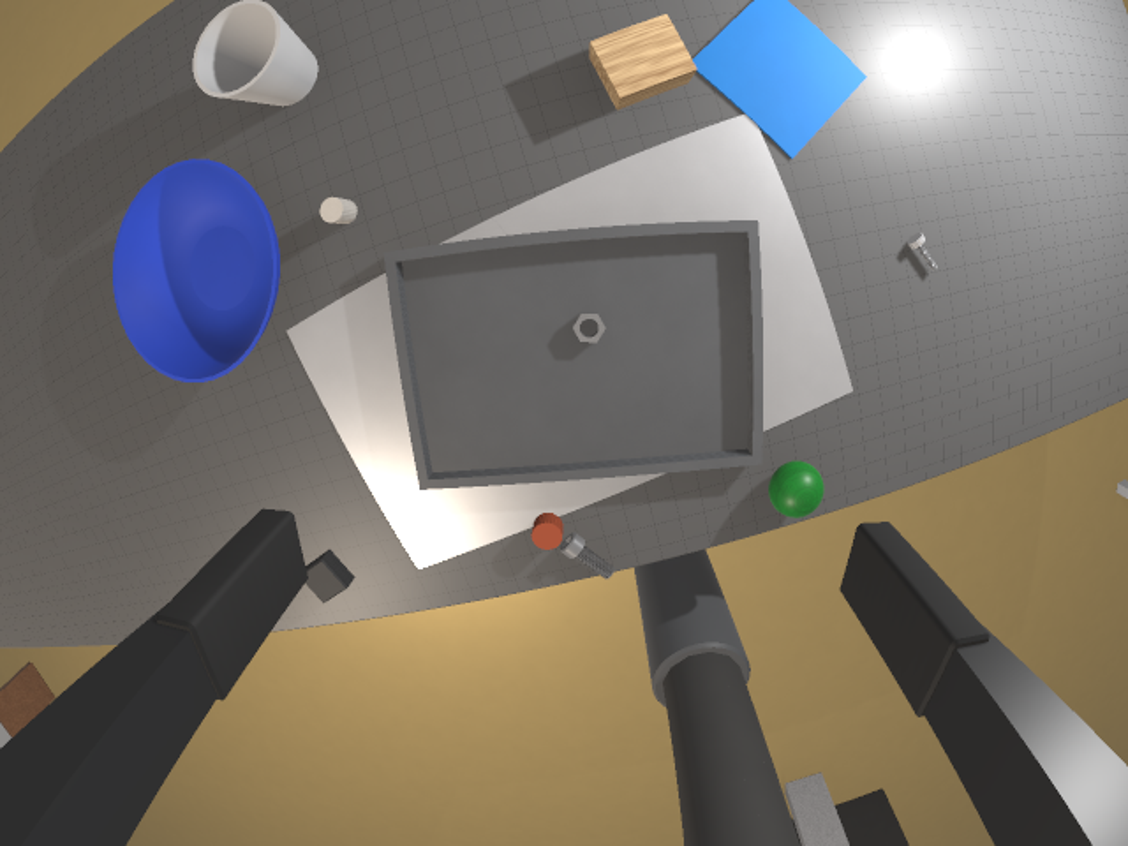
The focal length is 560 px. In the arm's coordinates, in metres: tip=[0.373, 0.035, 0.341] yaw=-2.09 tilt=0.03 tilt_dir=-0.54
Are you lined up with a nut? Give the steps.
Nut: pixel (589, 337)
Going straight down, the gripper lands at: (578, 326)
Offset right in the picture ≈ 0.007 m
Offset up in the picture ≈ -0.006 m
Picture right, in the arm's axes = (cos(yaw), sin(yaw)) = (cos(-2.09), sin(-2.09)) = (-0.496, -0.868)
Picture up, in the arm's axes = (-sin(yaw), cos(yaw)) = (0.868, -0.496)
Move = offset right × picture right + offset up × picture up = 0.007 × (-0.496, -0.868) + (-0.006) × (0.868, -0.496) = (-0.009, -0.003) m
Target = tip + move = (0.373, 0.035) + (-0.009, -0.003) = (0.364, 0.032) m
Length of the move = √((-0.009)² + (-0.003)²) = 0.009 m
Lined up (within 0.02 m)? 0.009 < 0.02, so yes
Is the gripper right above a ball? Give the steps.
Ball: pixel (795, 489)
Going straight down, the gripper lands at: (578, 326)
Offset right in the picture ≈ 0.156 m
Offset up in the picture ≈ -0.106 m
Picture right, in the arm's axes = (cos(yaw), sin(yaw)) = (cos(-2.09), sin(-2.09)) = (-0.496, -0.868)
Picture up, in the arm's axes = (-sin(yaw), cos(yaw)) = (0.868, -0.496)
Move = offset right × picture right + offset up × picture up = 0.156 × (-0.496, -0.868) + (-0.106) × (0.868, -0.496) = (-0.169, -0.083) m
Target = tip + move = (0.373, 0.035) + (-0.169, -0.083) = (0.204, -0.048) m
Length of the move = √((-0.169)² + (-0.083)²) = 0.188 m
Lined up (within 0.02 m)? 0.188 ≥ 0.02, so no
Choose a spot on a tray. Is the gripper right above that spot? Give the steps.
Tray: pixel (568, 393)
Going straight down, the gripper lands at: (578, 326)
Offset right in the picture ≈ -0.007 m
Offset up in the picture ≈ -0.049 m
Picture right, in the arm's axes = (cos(yaw), sin(yaw)) = (cos(-2.09), sin(-2.09)) = (-0.496, -0.868)
Picture up, in the arm's axes = (-sin(yaw), cos(yaw)) = (0.868, -0.496)
Move = offset right × picture right + offset up × picture up = -0.007 × (-0.496, -0.868) + (-0.049) × (0.868, -0.496) = (-0.039, 0.030) m
Target = tip + move = (0.373, 0.035) + (-0.039, 0.030) = (0.334, 0.065) m
Length of the move = √((-0.039)² + 0.030²) = 0.049 m
Lined up (within 0.02 m)? 0.049 ≥ 0.02, so no
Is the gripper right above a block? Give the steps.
Block: pixel (642, 60)
Going straight down, the gripper lands at: (578, 326)
Offset right in the picture ≈ 0.038 m
Offset up in the picture ≈ 0.179 m
Picture right, in the arm's axes = (cos(yaw), sin(yaw)) = (cos(-2.09), sin(-2.09)) = (-0.496, -0.868)
Picture up, in the arm's axes = (-sin(yaw), cos(yaw)) = (0.868, -0.496)
Move = offset right × picture right + offset up × picture up = 0.038 × (-0.496, -0.868) + 0.179 × (0.868, -0.496) = (0.137, -0.122) m
Target = tip + move = (0.373, 0.035) + (0.137, -0.122) = (0.510, -0.087) m
Length of the move = √(0.137² + (-0.122)²) = 0.183 m
Lined up (within 0.02 m)? 0.183 ≥ 0.02, so no
